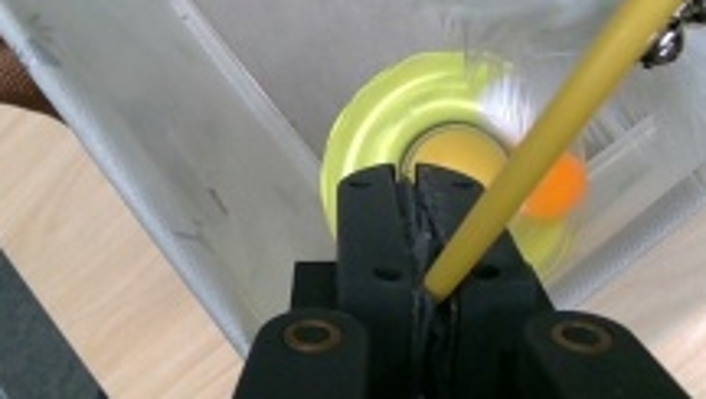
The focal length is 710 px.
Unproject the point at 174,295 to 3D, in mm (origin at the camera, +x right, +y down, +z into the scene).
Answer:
(-103, 56, 410)

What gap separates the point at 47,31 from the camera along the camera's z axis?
8.59 inches

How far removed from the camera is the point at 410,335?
0.282 feet

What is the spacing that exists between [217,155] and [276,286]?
6.9cm

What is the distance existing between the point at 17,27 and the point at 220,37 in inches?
7.47

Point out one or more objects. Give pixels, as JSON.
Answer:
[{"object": "yellow-green disc", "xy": [393, 125]}, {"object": "thin yellow stick", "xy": [606, 57]}, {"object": "orange ball", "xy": [557, 188]}]

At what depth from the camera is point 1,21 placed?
203 millimetres

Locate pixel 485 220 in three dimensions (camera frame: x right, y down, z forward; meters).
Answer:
(0.016, 0.003, 0.085)

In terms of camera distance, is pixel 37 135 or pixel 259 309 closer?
pixel 259 309

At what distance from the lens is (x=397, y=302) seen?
0.086 m

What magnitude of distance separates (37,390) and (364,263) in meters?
1.246

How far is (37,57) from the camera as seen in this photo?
201 mm

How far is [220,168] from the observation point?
26.5 centimetres

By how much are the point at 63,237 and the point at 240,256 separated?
245mm

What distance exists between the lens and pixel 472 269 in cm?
9.0

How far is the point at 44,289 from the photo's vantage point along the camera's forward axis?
0.429 metres

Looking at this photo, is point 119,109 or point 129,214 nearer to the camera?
point 119,109
